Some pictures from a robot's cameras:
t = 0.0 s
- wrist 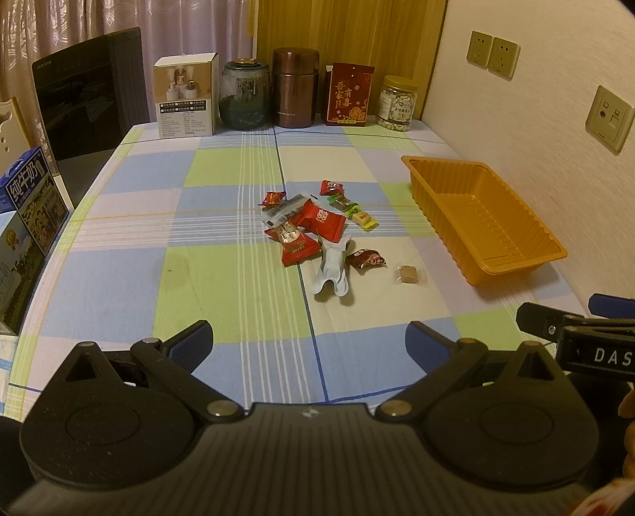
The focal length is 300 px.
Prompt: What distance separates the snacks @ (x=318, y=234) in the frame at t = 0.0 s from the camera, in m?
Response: 0.407 m

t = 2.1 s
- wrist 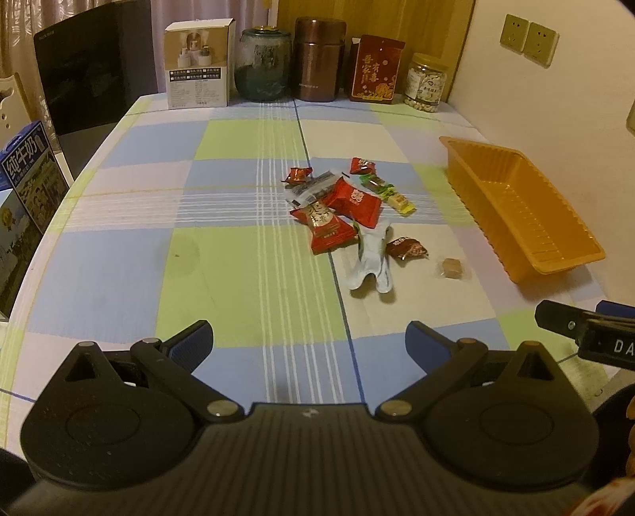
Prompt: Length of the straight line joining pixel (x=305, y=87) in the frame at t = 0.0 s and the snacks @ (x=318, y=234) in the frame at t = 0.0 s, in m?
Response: 0.412 m

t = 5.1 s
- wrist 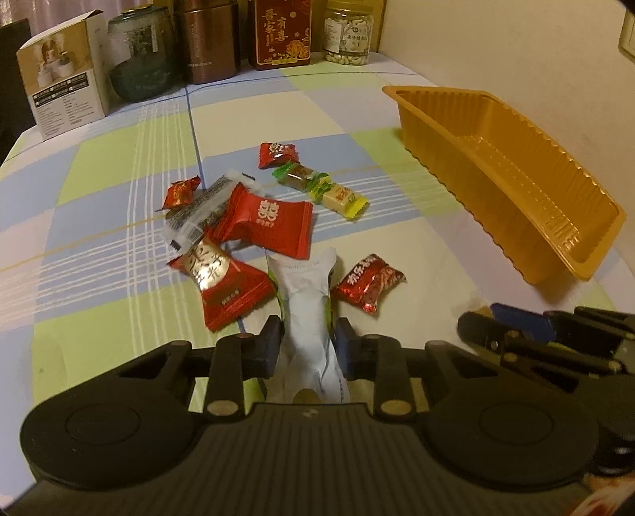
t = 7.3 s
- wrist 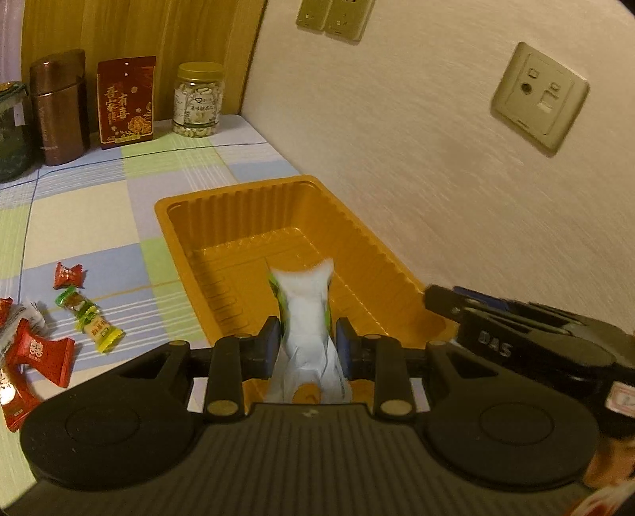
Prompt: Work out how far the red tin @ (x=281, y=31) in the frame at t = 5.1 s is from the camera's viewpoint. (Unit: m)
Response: 0.412 m

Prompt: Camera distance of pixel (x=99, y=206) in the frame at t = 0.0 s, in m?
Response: 0.419 m

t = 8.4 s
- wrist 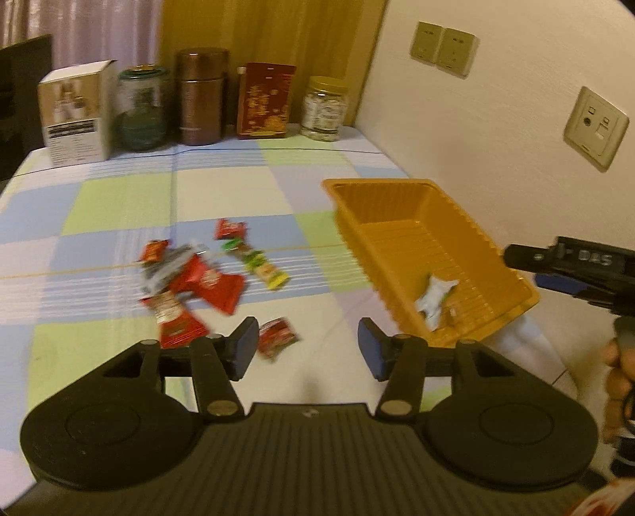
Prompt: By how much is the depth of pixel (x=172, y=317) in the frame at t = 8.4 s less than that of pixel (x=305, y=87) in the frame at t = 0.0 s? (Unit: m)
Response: 0.366 m

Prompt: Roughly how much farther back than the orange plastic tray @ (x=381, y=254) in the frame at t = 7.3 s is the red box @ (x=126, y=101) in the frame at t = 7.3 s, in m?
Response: 0.074 m

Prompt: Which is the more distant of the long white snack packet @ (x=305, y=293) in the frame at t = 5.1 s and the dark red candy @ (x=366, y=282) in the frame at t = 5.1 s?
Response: the dark red candy

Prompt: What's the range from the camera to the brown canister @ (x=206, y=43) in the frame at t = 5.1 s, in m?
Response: 0.376 m

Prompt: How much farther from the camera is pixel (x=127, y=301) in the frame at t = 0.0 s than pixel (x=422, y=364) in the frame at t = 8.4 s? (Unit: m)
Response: 0.225 m

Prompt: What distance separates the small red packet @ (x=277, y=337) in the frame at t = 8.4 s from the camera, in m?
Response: 0.268 m

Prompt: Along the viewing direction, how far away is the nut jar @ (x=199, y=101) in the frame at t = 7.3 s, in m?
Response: 0.467 m

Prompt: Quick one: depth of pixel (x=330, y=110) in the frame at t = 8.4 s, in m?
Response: 0.592 m

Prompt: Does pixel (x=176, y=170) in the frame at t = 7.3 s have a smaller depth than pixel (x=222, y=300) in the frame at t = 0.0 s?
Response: no

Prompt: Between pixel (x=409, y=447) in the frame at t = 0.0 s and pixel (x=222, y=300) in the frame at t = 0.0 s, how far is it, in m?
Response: 0.304 m

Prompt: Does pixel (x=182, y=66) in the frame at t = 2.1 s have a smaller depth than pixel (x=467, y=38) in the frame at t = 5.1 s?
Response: no

